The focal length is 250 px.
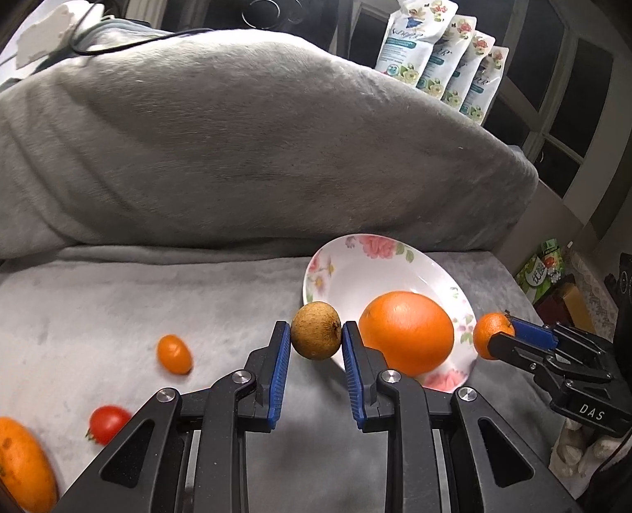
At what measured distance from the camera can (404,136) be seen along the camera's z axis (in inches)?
7.87

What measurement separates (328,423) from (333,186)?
186 mm

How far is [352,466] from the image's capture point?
4.99 inches

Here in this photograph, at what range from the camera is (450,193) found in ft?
0.904

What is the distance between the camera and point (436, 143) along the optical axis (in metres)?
0.216

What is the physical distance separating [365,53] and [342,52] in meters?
0.256

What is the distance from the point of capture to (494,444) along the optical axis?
0.044 metres

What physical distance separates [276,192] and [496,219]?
36.6 centimetres

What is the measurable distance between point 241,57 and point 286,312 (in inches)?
7.90

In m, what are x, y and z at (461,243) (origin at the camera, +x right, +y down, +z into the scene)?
(0.232, -0.022, 0.355)

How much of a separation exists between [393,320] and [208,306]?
0.473ft

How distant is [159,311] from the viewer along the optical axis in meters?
0.175

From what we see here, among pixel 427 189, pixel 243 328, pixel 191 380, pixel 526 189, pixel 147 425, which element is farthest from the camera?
pixel 526 189

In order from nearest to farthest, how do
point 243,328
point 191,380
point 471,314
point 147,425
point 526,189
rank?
point 147,425 → point 191,380 → point 243,328 → point 471,314 → point 526,189

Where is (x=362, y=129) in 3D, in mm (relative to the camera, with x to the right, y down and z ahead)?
(36, -101, 180)

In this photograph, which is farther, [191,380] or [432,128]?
[432,128]

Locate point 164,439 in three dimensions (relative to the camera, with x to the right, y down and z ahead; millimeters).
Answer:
(-41, 49, 45)

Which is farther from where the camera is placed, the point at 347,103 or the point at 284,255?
the point at 284,255

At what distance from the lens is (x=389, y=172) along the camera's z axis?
0.720ft

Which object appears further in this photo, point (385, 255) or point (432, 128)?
point (385, 255)

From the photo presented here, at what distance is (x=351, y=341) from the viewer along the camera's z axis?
101 mm

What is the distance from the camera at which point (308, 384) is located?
0.168m

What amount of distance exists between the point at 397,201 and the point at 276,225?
12.8 centimetres
